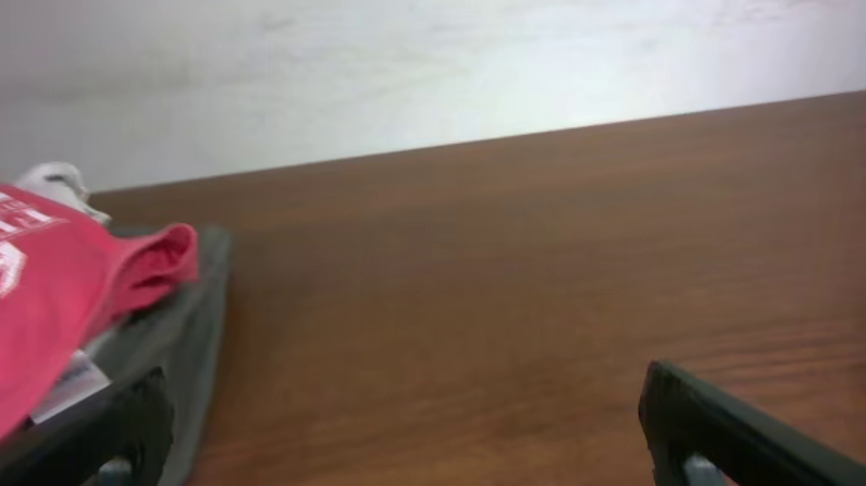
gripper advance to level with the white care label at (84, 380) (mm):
102
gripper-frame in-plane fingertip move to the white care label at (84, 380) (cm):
left 15.6, down 10.0
